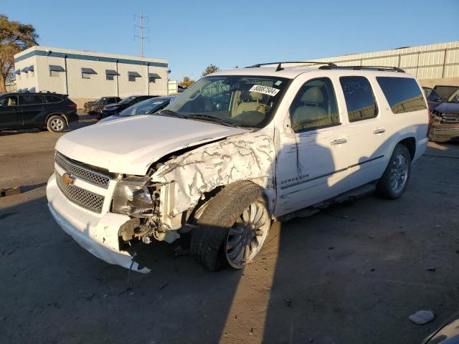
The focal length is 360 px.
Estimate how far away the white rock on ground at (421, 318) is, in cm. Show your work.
Endpoints: (411, 321), (433, 311)
Actual size ≈ 18.5 cm
Size in the image = √((433 − 411)² + (321 − 311)²) = 24 px
Distance from the camera = focal length × actual size / size in the image = 360 × 18.5 / 24 = 277.5 cm
